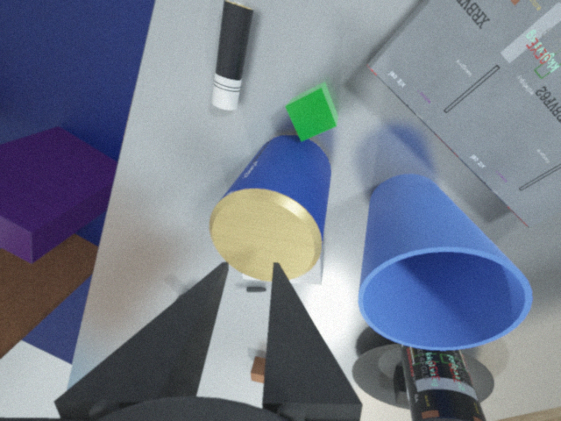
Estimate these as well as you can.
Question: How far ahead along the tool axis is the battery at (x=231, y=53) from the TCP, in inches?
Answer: The battery at (x=231, y=53): 4.1 inches.

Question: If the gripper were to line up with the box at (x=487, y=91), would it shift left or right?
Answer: Confirmed: right.

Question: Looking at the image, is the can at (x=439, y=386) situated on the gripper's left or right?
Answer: Easy: right.

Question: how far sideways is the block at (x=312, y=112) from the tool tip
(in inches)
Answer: Probably 1.5 inches right.

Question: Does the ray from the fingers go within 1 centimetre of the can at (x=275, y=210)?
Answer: No.

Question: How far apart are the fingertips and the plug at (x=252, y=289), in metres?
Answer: 0.238 metres, roughly.

